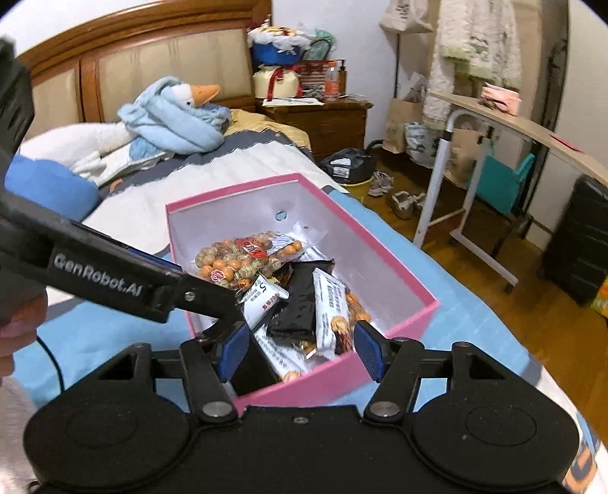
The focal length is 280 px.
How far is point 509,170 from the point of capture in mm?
926

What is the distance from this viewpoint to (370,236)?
0.305m

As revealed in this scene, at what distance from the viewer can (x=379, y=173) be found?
1.479 meters

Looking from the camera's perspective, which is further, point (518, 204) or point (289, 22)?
point (518, 204)

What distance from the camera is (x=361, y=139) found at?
1174mm

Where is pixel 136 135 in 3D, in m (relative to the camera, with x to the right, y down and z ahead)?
(-0.521, -0.406, 0.728)

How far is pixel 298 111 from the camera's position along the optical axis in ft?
3.173

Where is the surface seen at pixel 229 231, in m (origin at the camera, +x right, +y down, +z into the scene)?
(-0.108, -0.049, 0.427)

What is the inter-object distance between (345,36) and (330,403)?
161.2cm

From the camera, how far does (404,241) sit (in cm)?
46.3

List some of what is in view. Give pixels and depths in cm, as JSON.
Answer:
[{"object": "bed", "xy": [160, 190], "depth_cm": 62.6}, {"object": "plush goose", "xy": [179, 118], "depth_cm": 70.5}]

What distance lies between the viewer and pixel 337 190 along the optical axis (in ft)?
1.936

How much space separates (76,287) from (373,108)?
1782 millimetres

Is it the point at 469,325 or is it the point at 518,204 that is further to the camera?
the point at 518,204

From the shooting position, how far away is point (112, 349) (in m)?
0.306

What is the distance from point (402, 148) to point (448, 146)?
2.820 feet

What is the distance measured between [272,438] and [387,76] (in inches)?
72.53

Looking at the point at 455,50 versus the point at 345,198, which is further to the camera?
the point at 455,50
